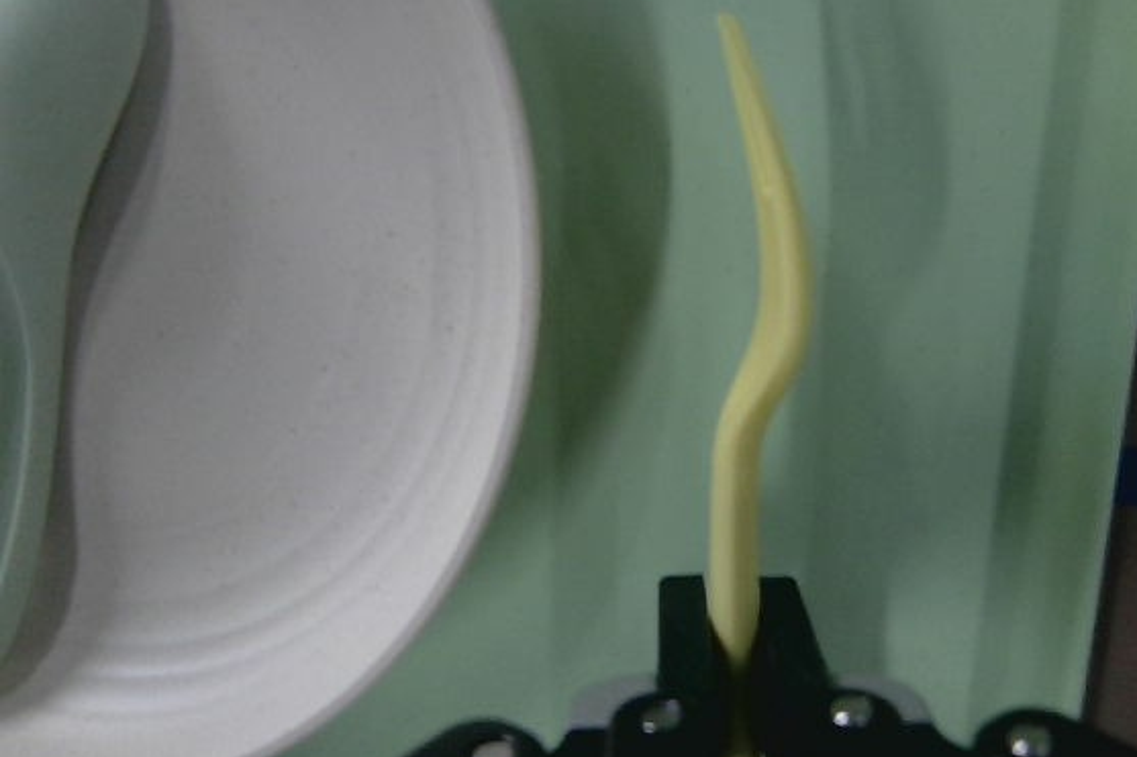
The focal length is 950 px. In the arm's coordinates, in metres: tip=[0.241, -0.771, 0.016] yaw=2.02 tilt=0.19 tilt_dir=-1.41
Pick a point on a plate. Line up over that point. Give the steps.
Plate: pixel (307, 288)
Where the gripper would land: (736, 610)
Offset right in the picture ≈ -0.079 m
Offset up in the picture ≈ 0.060 m
Picture right, in the arm's axes = (cos(yaw), sin(yaw)) = (cos(2.02), sin(2.02)) = (-0.434, 0.901)
Picture up, in the arm's axes = (-sin(yaw), cos(yaw)) = (-0.901, -0.434)
Move = offset right × picture right + offset up × picture up = -0.079 × (-0.434, 0.901) + 0.060 × (-0.901, -0.434) = (-0.020, -0.097) m
Goal = tip + move = (0.241, -0.771) + (-0.020, -0.097) = (0.221, -0.868) m
Length of the move = √((-0.020)² + (-0.097)²) = 0.099 m
Lined up before the move (within 0.02 m)? 0.099 ≥ 0.02, so no
